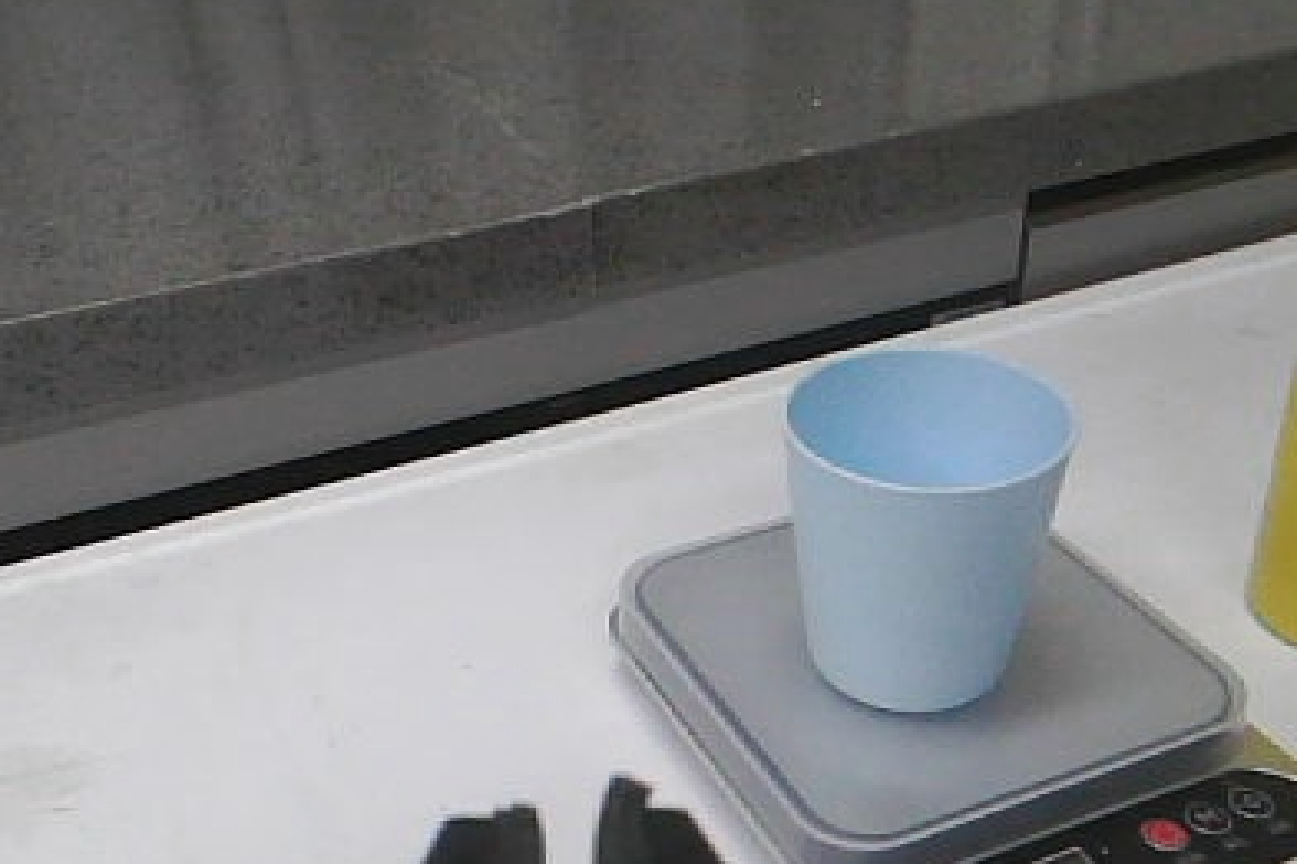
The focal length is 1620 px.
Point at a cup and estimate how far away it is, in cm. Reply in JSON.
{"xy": [928, 451], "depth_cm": 46.0}
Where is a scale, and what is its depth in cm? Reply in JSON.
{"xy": [1030, 862], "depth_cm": 42.9}
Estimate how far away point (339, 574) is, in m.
0.59
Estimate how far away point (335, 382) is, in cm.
63.3
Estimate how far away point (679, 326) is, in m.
0.69
